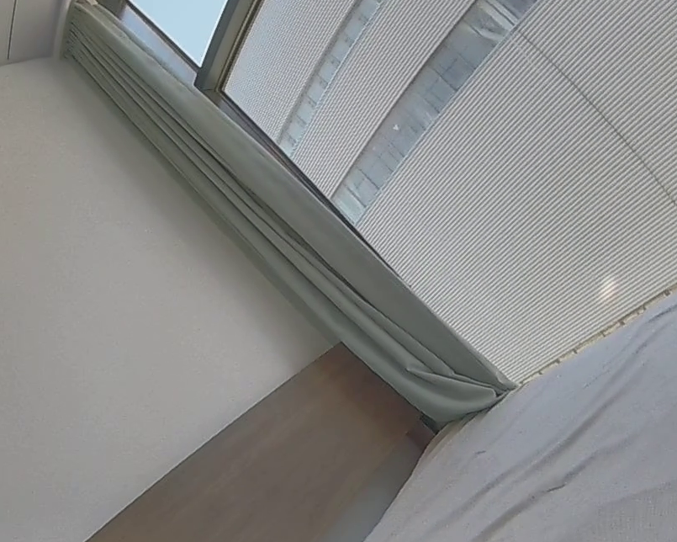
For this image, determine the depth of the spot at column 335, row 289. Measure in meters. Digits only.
1.42
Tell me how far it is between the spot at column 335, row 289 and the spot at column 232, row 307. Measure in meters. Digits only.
0.37
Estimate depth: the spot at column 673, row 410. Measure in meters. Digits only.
0.47
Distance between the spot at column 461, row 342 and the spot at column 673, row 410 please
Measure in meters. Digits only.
0.81
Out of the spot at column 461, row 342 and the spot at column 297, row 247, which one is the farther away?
spot at column 297, row 247
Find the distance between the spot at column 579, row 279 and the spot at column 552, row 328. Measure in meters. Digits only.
0.17
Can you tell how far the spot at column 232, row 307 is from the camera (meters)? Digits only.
1.50
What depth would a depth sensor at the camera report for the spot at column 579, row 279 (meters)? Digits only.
1.11
